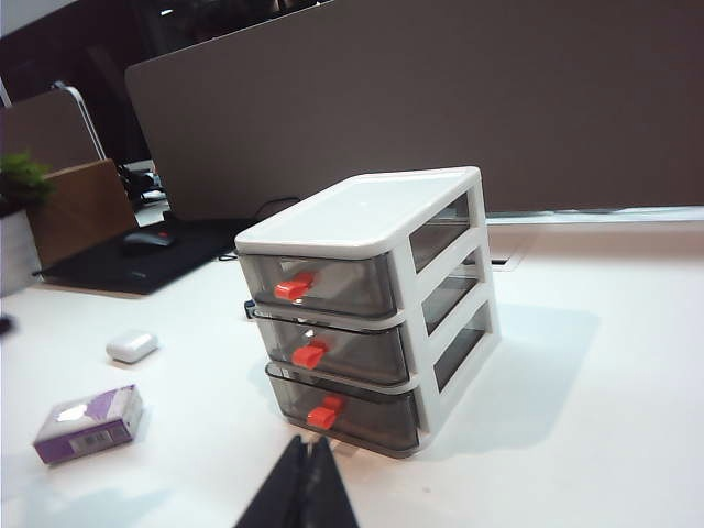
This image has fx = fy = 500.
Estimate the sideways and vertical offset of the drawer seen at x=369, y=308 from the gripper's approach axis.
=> Shift 1.2 cm to the right and 10.4 cm down.
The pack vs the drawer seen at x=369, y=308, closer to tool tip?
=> The drawer, it's closer.
